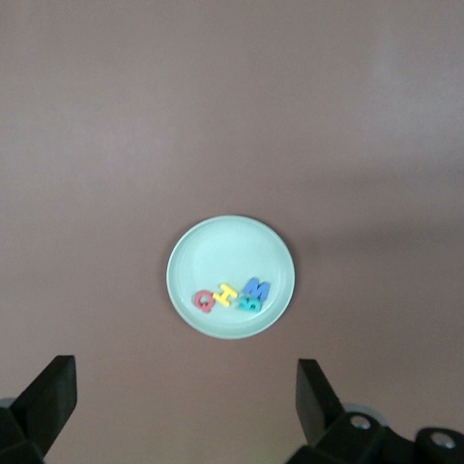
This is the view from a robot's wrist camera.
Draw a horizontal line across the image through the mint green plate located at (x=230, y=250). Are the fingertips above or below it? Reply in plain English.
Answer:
The fingertips appear below the mint green plate located at (x=230, y=250) in the image.
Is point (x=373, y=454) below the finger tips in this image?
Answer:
Yes.
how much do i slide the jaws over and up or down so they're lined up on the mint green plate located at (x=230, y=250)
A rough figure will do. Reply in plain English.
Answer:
The in-plane displacement between the gripper axis and the mint green plate amounts to 4 centimetres to the right and 0 centimetres up.
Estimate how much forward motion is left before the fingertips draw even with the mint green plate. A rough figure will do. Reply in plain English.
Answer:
Only counting the approach direction, the mint green plate is forward of the fingertip plane by 44 centimetres.
